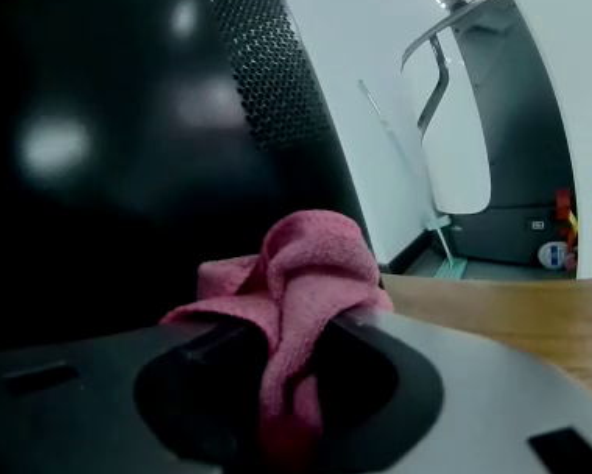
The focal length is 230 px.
For this image, is the spot at pixel (422,120) less than 200 centimetres away from the camera?
A: Yes
B: No
A
For this image, is the spot at pixel (352,94) less than 200 centimetres away from the camera?
A: Yes
B: No
A
For this image, is the spot at pixel (422,240) less than 300 centimetres away from the camera?
A: No
B: Yes
B
